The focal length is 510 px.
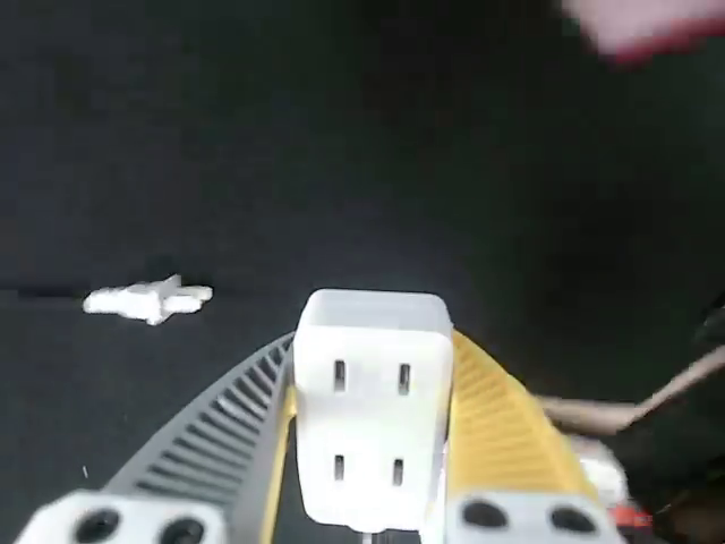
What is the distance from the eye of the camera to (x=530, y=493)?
0.259 feet

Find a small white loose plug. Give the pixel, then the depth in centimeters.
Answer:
[148, 302], 23.8 centimeters

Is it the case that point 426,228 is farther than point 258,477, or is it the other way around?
point 426,228

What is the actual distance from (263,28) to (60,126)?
0.337 feet

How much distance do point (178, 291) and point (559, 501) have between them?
0.205 meters

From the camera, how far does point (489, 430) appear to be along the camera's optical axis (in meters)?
0.097

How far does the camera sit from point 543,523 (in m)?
0.074

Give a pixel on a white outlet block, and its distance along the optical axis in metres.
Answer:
(368,398), 0.112 metres

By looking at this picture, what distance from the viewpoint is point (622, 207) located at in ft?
0.737

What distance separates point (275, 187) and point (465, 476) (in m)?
0.173

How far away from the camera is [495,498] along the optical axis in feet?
0.256

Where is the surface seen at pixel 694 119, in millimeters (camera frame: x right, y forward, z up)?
(138, 212, 63)

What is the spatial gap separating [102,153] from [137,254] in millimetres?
48

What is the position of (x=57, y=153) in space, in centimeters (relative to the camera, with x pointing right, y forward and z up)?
(-13.9, 23.5, 5.4)

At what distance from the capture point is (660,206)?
0.223m

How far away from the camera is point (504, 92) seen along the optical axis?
8.49 inches

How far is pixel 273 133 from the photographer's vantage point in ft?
0.745
